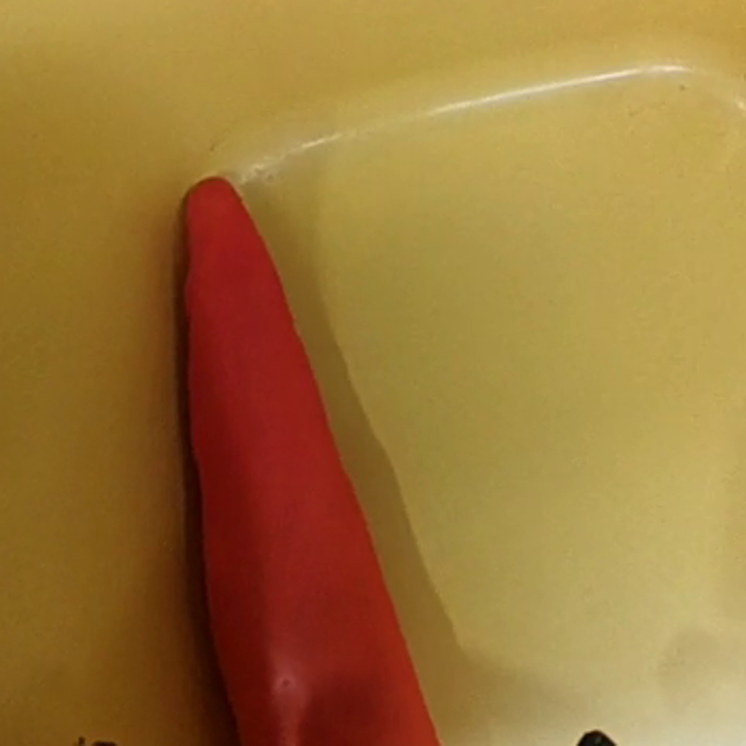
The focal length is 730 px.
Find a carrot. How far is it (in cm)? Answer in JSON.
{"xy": [338, 738], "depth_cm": 13.7}
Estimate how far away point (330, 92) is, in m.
0.192
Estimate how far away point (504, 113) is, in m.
0.195
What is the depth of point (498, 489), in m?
0.176
